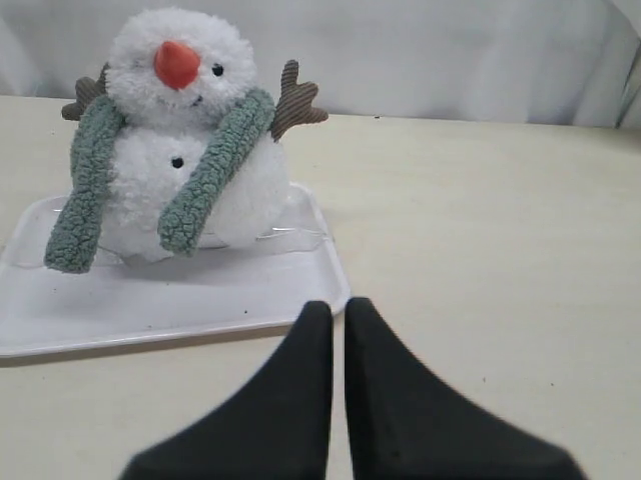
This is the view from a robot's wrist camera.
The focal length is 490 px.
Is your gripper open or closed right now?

My gripper is closed, or very nearly so.

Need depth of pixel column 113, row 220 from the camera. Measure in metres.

0.363 m

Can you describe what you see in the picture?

A white plush snowman with an orange nose and a green scarf sits on a white tray on a light-coloured table, with dark gripper fingers at the bottom of the view.

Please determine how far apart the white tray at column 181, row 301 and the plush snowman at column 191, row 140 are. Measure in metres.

0.122 m

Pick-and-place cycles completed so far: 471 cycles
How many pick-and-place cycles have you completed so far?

I have completed 471 cycles so far.

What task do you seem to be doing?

Moving a plush toy on or off a tray

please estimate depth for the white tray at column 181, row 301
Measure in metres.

0.378 m

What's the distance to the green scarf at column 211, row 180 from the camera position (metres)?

0.328 m

